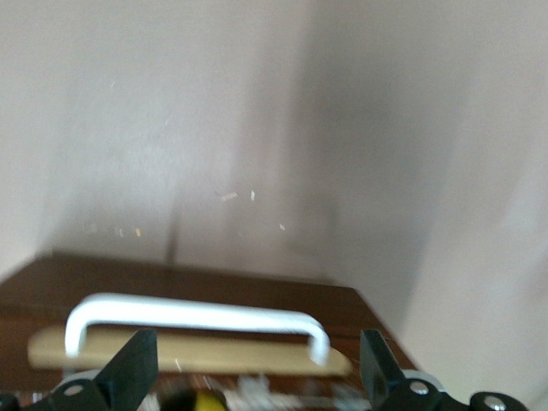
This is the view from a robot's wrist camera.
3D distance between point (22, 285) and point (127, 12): 0.251 m
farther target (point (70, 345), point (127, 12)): Point (127, 12)
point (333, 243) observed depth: 0.393 m
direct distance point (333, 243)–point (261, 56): 0.211 m
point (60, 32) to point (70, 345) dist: 0.264 m
